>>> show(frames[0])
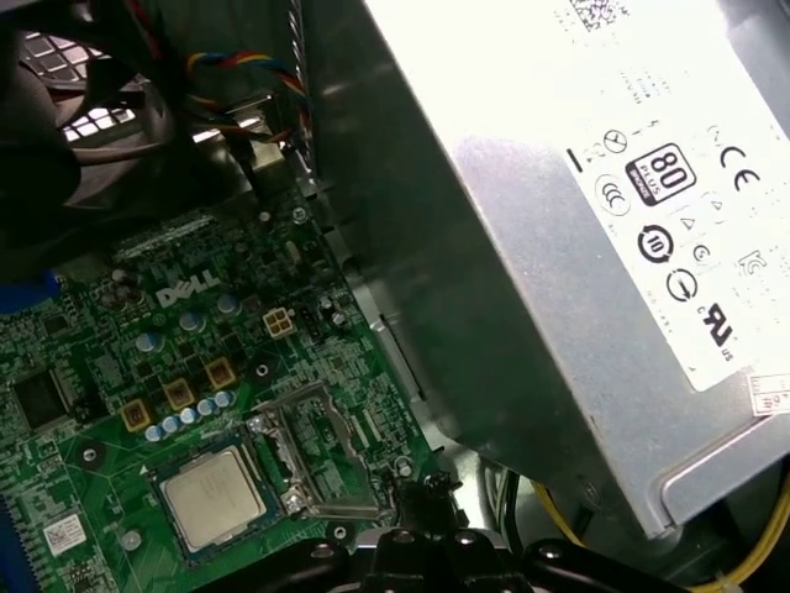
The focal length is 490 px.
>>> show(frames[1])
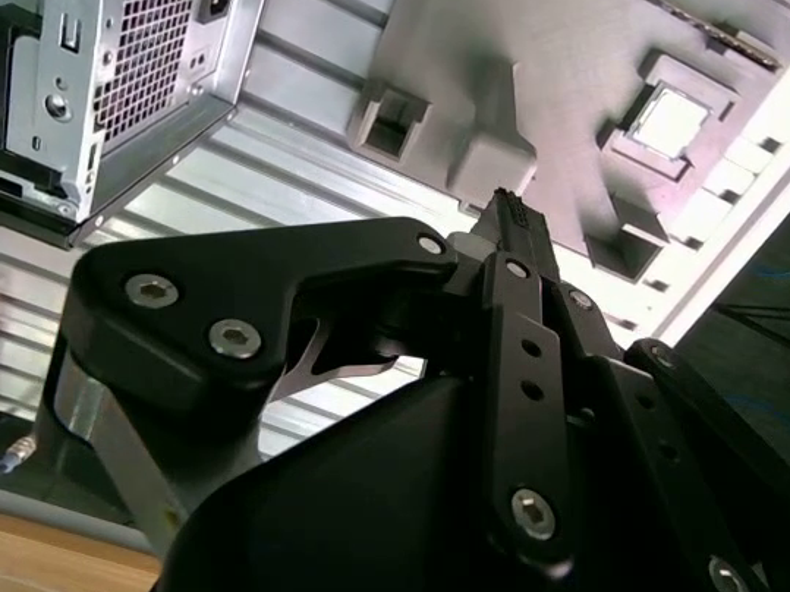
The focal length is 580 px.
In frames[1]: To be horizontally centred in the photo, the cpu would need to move left.
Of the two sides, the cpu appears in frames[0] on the left.
